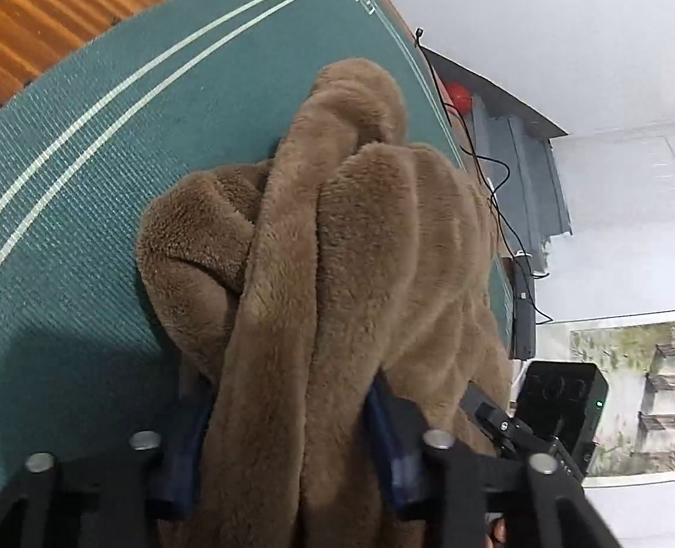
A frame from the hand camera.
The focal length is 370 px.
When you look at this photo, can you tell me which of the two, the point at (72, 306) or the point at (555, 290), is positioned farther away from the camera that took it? the point at (555, 290)
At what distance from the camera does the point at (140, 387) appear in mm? 118 millimetres
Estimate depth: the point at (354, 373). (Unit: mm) 99 millimetres
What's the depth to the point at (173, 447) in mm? 74 millimetres
